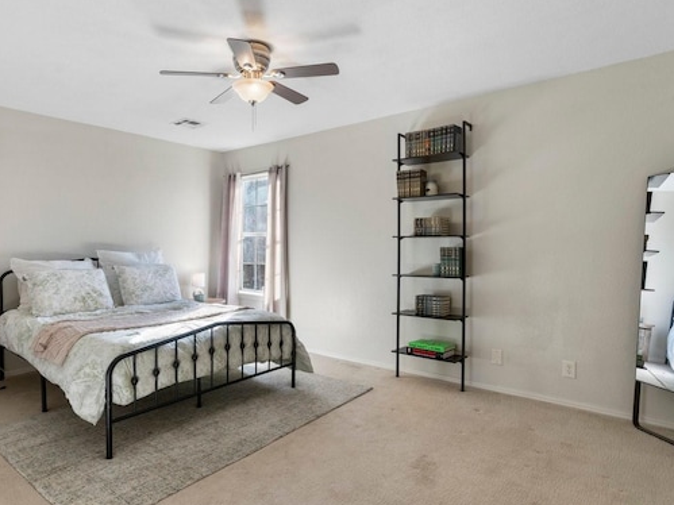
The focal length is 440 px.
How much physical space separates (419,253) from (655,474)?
2.26 meters

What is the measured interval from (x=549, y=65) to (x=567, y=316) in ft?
5.95

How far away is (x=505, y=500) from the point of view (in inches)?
87.4

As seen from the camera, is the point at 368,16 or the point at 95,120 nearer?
the point at 368,16

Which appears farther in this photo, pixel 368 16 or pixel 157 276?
pixel 157 276

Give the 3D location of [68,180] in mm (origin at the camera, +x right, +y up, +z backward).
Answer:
(-2710, 730, -4220)

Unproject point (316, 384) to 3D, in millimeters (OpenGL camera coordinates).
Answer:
(-182, -1124, -3787)

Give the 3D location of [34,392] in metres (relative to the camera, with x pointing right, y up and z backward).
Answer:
(-2.49, -1.15, -3.43)

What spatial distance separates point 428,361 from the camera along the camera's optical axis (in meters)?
4.15

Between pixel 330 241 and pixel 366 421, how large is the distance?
7.08 ft

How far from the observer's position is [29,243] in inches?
155

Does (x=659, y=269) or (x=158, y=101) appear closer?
(x=659, y=269)

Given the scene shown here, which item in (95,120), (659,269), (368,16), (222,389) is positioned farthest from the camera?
(95,120)

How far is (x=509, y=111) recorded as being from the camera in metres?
3.67

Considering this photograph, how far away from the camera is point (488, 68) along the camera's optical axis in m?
3.21

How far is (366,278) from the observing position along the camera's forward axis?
4.54m

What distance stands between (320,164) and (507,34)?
96.0 inches

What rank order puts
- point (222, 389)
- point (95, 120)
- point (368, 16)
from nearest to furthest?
point (368, 16) → point (222, 389) → point (95, 120)

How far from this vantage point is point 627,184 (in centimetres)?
324

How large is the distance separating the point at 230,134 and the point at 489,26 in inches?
121

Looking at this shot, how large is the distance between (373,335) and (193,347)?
6.78 ft

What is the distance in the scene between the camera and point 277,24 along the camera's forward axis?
8.15 feet

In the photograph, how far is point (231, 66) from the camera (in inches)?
121
